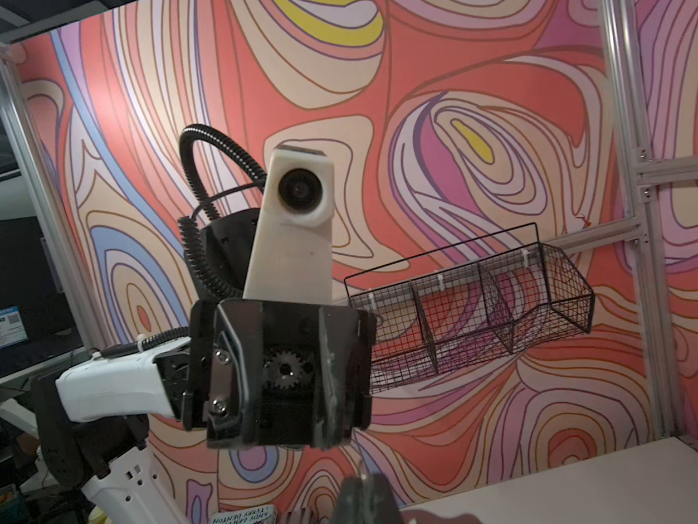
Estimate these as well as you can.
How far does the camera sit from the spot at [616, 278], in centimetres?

68.5 cm.

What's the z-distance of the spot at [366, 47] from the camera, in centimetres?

Estimated at 66.3 cm.

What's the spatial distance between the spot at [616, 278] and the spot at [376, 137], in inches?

roughly 20.1 in

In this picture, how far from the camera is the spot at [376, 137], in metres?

It's roughly 0.675 m from the lens.

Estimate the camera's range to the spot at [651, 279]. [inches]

It's about 26.0 in away.

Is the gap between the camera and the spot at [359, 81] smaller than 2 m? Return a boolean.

true

